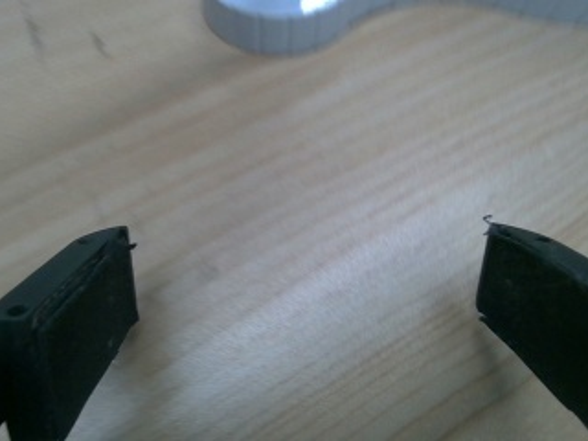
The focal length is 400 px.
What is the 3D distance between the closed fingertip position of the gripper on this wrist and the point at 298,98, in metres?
0.051

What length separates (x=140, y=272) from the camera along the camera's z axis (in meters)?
0.103

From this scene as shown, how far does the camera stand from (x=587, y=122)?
13.1 cm

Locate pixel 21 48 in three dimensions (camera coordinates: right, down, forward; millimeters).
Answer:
(-100, -63, 138)

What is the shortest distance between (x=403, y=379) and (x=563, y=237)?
0.195 feet

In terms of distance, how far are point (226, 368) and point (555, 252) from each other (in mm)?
72

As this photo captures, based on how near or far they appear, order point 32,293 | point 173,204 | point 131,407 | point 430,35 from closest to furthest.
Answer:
point 32,293, point 131,407, point 173,204, point 430,35

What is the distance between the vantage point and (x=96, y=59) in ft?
0.448

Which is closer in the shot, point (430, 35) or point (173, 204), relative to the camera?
point (173, 204)

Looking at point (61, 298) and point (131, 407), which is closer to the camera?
point (61, 298)

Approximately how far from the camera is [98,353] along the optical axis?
7.0cm

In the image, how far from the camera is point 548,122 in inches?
5.12

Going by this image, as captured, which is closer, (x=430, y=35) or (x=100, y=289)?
(x=100, y=289)

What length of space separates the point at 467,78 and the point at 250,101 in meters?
0.073

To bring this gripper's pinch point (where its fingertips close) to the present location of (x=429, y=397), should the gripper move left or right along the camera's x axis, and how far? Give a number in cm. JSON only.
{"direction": "right", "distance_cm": 3.0}

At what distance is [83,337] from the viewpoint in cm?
6.5

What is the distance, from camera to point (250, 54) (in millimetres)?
140

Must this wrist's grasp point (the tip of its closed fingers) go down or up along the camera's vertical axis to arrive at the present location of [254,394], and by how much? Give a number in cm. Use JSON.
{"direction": "down", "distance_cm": 3.3}

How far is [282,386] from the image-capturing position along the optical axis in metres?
0.093

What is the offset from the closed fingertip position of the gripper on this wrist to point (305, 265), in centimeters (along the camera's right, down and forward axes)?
(0.2, 0.4, -0.8)

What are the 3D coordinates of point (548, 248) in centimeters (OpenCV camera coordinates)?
(4.7, 0.5, 7.6)

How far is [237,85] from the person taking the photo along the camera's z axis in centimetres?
13.3

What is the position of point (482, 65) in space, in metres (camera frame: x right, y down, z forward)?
(0.064, -0.053, 0.140)

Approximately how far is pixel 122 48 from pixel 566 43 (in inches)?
6.19

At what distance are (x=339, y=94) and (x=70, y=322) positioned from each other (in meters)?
0.105

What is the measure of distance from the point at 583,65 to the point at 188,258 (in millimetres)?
145

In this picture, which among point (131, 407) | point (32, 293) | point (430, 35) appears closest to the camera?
point (32, 293)
